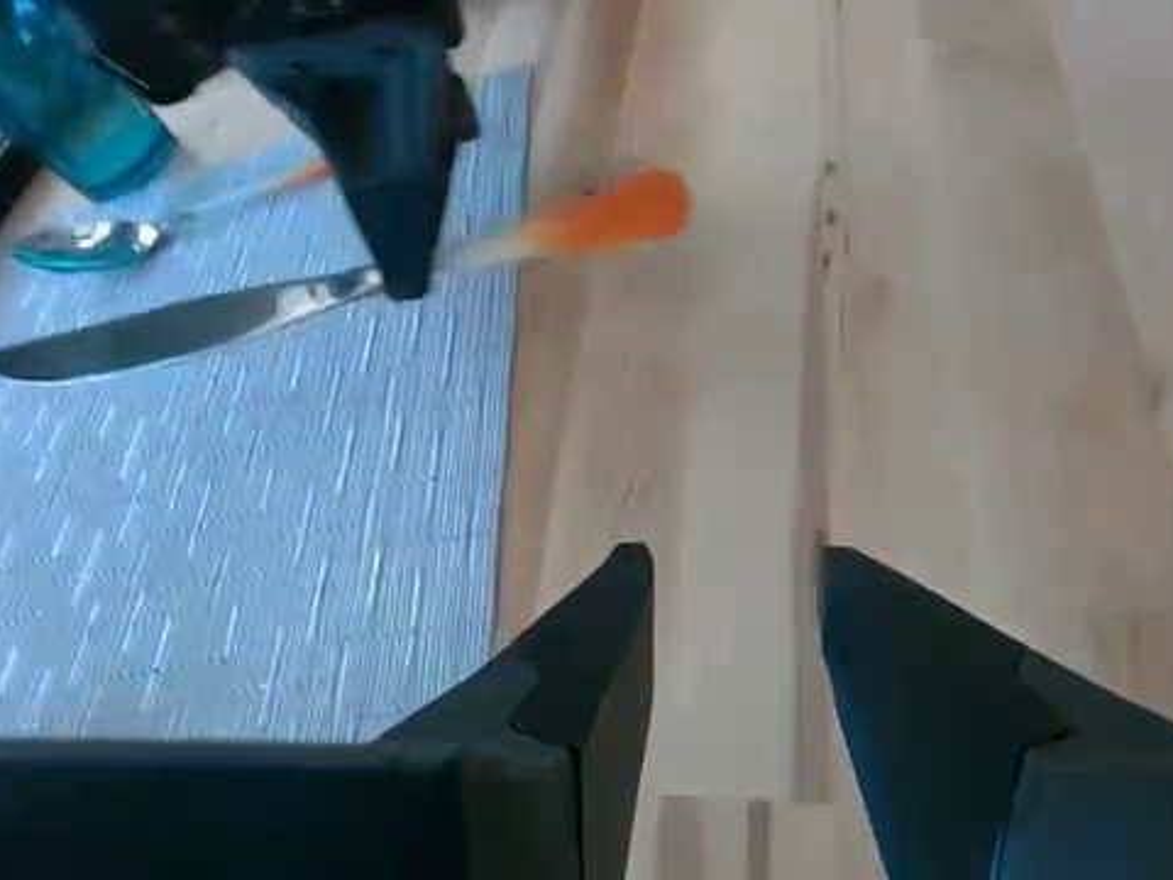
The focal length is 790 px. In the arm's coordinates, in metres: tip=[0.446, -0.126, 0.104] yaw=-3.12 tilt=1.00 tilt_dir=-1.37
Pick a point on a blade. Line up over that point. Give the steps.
Blade: at (177, 331)
Spot straight below the gripper: (821, 771)
Gap right in the picture ~ -0.274 m
Gap up in the picture ~ 0.209 m
Picture right, in the arm's axes = (cos(yaw), sin(yaw)) = (cos(-3.12), sin(-3.12)) = (-1.000, -0.022)
Picture up, in the arm's axes = (-sin(yaw), cos(yaw)) = (0.022, -1.000)
Move = gap right * picture right + gap up * picture up = -0.274 * (-1.000, -0.022) + 0.209 * (0.022, -1.000) = (0.279, -0.203) m
Target = tip + move = (0.446, -0.126) + (0.279, -0.203) = (0.725, -0.329) m
Distance to move = sqrt(0.279**2 + (-0.203)**2) = 0.345 m
Already lined up (within 0.02 m)? 0.345 >= 0.02, so no
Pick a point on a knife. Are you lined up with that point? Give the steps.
Knife: at (617, 218)
Spot straight below the gripper: (821, 771)
Gap right in the picture ~ -0.057 m
Gap up in the picture ~ 0.214 m
Picture right, in the arm's axes = (cos(yaw), sin(yaw)) = (cos(-3.12), sin(-3.12)) = (-1.000, -0.022)
Picture up, in the arm's axes = (-sin(yaw), cos(yaw)) = (0.022, -1.000)
Move = gap right * picture right + gap up * picture up = -0.057 * (-1.000, -0.022) + 0.214 * (0.022, -1.000) = (0.062, -0.213) m
Target = tip + move = (0.446, -0.126) + (0.062, -0.213) = (0.508, -0.339) m
Distance to move = sqrt(0.062**2 + (-0.213)**2) = 0.222 m
Lined up (within 0.02 m)? 0.222 >= 0.02, so no
